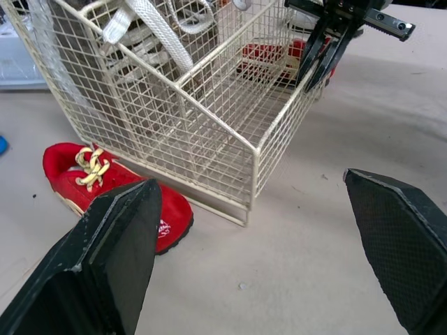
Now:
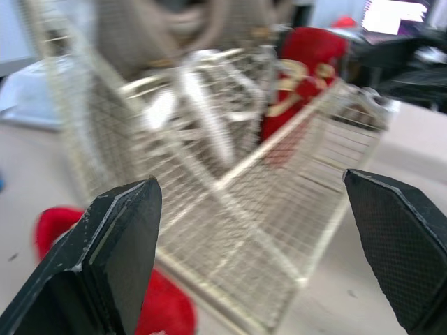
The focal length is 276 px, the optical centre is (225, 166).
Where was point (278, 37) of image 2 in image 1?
out of view
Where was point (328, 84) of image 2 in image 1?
out of view
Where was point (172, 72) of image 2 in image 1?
out of view
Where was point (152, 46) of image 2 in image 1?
out of view
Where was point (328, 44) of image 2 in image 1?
out of view
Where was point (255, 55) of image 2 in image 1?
out of view
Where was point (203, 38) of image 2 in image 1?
out of view
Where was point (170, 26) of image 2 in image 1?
out of view
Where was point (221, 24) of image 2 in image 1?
out of view
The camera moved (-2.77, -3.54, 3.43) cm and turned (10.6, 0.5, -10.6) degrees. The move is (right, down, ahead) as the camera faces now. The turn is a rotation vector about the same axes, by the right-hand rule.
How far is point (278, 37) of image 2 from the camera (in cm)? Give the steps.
Match in image 1: out of view, so can't triangulate
Depth ≈ 29.8 cm
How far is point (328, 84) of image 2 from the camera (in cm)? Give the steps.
Match in image 1: out of view, so can't triangulate
Depth ≈ 29.9 cm
